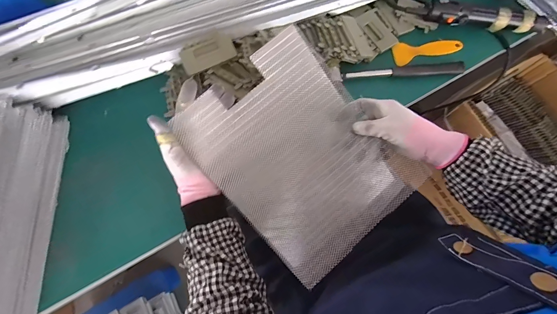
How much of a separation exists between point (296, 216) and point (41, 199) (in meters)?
0.41

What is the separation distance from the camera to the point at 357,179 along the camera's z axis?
45.0 cm

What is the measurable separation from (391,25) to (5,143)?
66.9 cm

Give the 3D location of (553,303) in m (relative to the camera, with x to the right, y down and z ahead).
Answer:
(0.194, 0.103, 0.193)

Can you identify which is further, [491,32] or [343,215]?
[491,32]

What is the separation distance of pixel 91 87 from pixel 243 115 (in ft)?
0.95

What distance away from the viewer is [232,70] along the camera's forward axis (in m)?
0.46

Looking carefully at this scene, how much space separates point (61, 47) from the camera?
1.504 feet

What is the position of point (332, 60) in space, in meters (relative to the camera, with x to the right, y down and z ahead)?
(0.098, -0.175, 0.501)

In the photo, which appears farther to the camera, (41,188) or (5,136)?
(41,188)

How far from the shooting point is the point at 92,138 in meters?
0.49

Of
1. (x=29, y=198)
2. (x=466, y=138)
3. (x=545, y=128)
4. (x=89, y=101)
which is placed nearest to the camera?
(x=466, y=138)

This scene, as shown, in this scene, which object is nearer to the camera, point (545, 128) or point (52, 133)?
point (52, 133)

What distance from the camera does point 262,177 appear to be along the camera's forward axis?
435 millimetres

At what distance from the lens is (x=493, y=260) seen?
0.25m

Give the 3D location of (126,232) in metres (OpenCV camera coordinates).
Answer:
(-0.297, 0.148, 0.536)

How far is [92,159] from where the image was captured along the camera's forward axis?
0.50 metres

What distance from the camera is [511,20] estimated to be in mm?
502

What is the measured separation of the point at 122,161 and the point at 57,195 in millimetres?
113

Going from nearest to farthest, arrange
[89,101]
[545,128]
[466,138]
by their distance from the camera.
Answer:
[466,138] → [89,101] → [545,128]

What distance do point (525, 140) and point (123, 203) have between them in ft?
3.09

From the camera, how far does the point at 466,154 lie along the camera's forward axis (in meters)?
0.37

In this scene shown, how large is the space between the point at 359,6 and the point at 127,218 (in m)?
0.62
